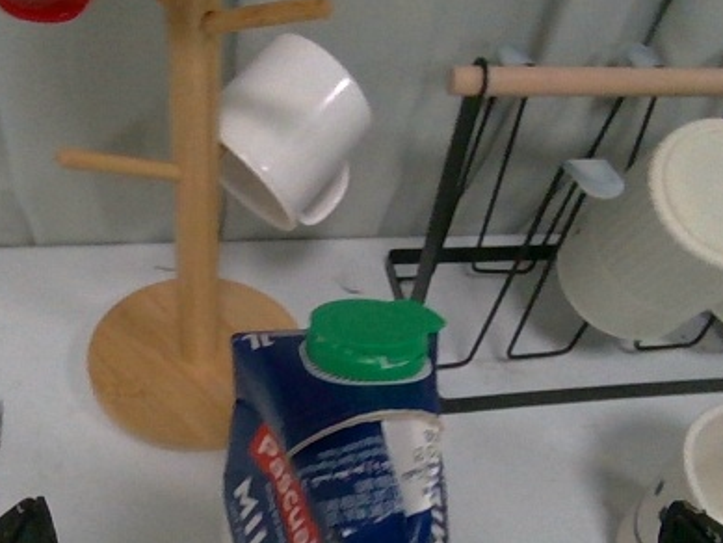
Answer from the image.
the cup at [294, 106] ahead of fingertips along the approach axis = 267 mm
